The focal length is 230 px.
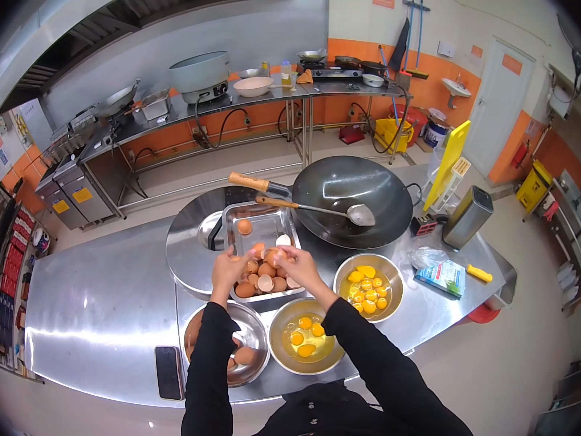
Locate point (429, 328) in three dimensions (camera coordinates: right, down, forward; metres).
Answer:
(0.417, 0.325, 0.514)

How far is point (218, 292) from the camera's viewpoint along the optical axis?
1.366ft

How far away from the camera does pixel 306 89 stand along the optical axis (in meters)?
1.56

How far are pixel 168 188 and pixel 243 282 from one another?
1.97m

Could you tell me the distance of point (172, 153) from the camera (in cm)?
235.5

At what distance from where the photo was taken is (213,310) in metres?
0.39

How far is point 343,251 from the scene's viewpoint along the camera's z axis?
26.54 inches

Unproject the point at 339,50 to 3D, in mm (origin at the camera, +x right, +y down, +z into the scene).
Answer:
(475, -1646, 1707)

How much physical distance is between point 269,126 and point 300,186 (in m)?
1.94

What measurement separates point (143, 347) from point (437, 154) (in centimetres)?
131.1

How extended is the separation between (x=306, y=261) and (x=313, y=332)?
225 mm

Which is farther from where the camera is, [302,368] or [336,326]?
[302,368]

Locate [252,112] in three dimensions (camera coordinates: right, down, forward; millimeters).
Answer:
(-425, -1171, 2284)

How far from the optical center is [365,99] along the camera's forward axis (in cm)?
232.9

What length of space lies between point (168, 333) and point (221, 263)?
33.0 centimetres

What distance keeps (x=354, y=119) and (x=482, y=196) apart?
90.58 inches

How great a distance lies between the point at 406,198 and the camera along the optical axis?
651mm

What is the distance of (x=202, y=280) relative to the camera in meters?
0.62

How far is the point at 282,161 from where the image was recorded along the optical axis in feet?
6.95
